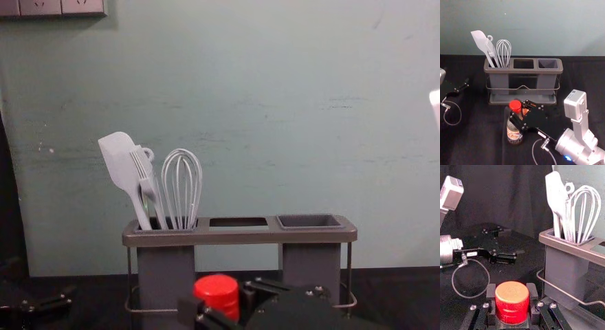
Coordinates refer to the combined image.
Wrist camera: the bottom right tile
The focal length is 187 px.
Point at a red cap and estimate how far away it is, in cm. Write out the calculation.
Position in the image: (511, 301)
Opposite edges: (512, 281), (512, 324)
Span in pixels = 324 − 281 = 43 px
True span ≈ 2.8 cm
Depth = focal length × true span / span in pixels = 187 × 2.8 / 43 = 12.2 cm
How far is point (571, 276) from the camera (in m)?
0.291
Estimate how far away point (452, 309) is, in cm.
37.6
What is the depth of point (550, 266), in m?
0.321
